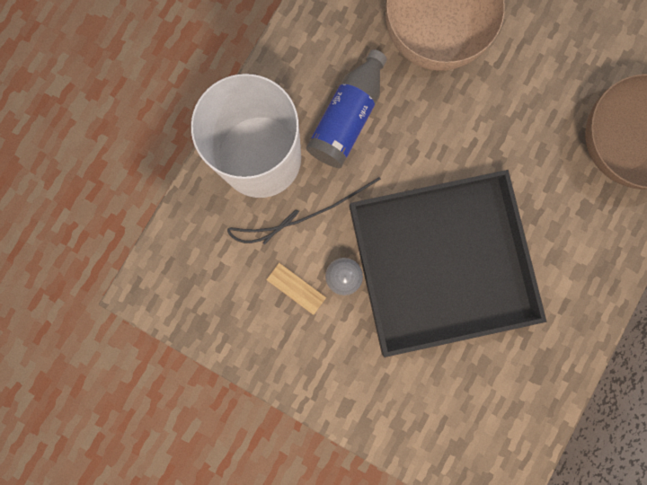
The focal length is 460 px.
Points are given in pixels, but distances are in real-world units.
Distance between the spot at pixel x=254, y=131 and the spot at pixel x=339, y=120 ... 0.145 meters
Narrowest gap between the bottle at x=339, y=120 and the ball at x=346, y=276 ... 0.140 meters
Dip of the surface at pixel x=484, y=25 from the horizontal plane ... 55 degrees
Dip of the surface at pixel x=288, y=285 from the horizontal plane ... 0 degrees
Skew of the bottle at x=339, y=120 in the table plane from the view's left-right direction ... 62 degrees
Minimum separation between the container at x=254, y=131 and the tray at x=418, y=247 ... 0.096 meters
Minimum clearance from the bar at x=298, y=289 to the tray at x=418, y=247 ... 0.066 meters
